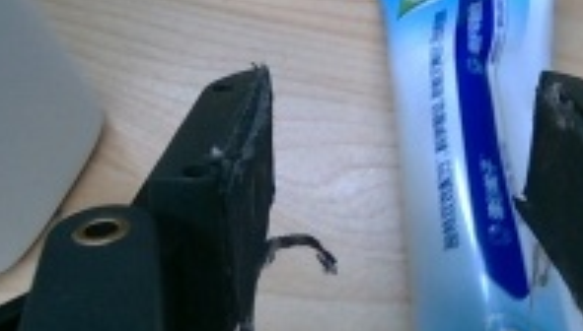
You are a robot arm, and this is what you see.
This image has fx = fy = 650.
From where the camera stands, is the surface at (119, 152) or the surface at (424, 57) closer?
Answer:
The surface at (424, 57)
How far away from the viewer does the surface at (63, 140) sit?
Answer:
About 7.3 inches
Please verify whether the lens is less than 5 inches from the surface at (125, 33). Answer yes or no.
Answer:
No
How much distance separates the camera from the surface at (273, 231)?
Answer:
About 7.2 inches
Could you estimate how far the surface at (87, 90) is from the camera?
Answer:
About 7.6 inches
